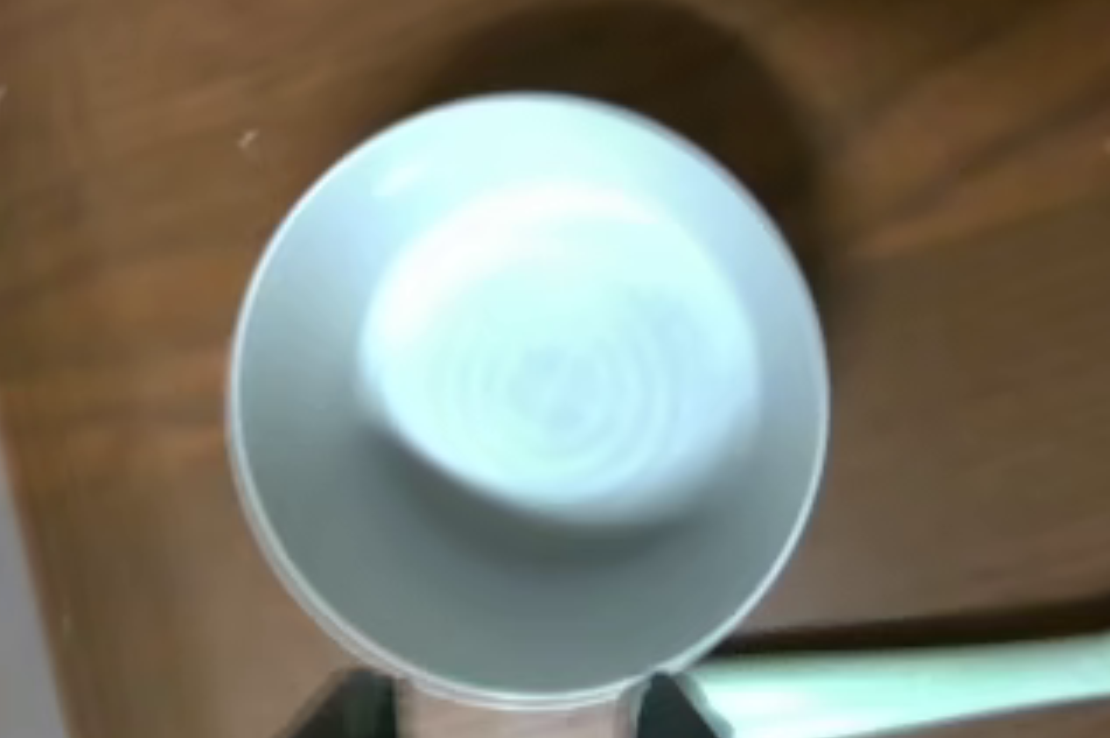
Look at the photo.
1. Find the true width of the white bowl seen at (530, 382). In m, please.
0.126 m or so.
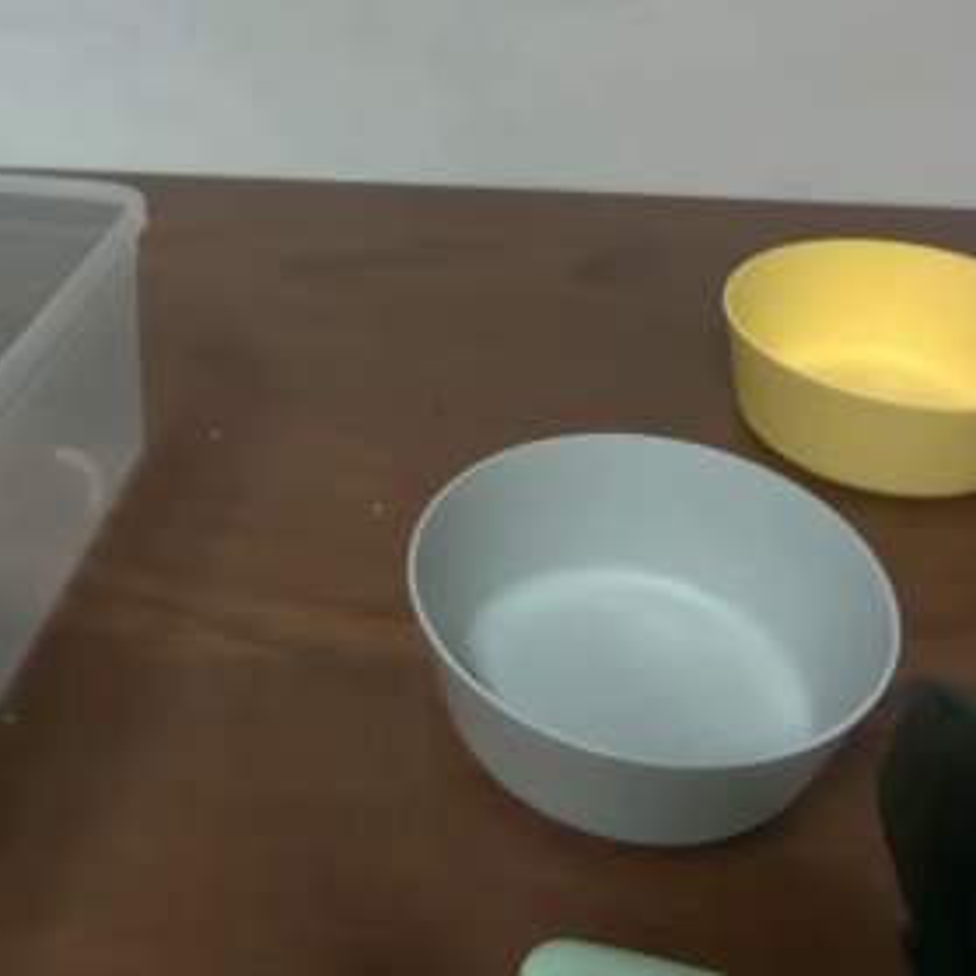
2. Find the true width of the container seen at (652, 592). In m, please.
0.120 m or so.
